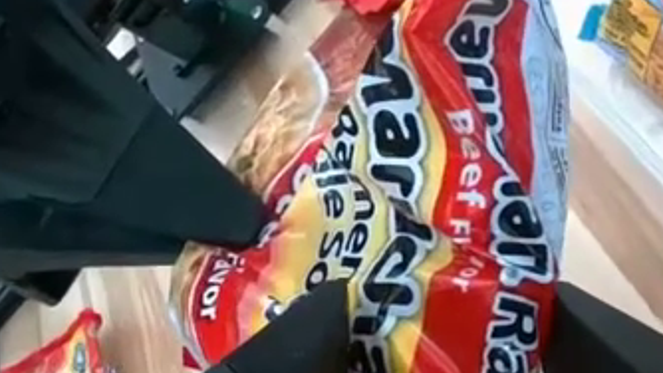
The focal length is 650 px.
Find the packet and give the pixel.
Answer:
(437,296)

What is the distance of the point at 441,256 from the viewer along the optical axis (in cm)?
9.5

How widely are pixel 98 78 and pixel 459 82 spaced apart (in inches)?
3.94

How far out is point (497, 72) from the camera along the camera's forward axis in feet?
0.321

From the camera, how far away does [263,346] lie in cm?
7.9

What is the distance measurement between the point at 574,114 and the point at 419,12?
244 millimetres

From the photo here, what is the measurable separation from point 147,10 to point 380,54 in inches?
16.20

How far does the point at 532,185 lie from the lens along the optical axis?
96 millimetres

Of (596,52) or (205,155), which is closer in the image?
(205,155)

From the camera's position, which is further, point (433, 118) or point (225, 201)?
point (225, 201)

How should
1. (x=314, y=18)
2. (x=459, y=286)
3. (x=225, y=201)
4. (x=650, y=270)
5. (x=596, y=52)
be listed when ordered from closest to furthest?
(x=459, y=286) → (x=225, y=201) → (x=650, y=270) → (x=596, y=52) → (x=314, y=18)

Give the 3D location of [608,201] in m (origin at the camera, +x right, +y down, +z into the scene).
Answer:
(0.131, 0.007, 0.291)

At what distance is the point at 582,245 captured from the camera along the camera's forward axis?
0.292 m

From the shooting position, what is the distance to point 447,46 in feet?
0.322

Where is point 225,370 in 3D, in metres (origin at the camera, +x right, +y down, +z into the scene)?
(-0.012, 0.021, 0.072)

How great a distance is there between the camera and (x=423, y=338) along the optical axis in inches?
3.63

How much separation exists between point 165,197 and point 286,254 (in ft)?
0.122

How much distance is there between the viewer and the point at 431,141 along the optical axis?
0.330 feet
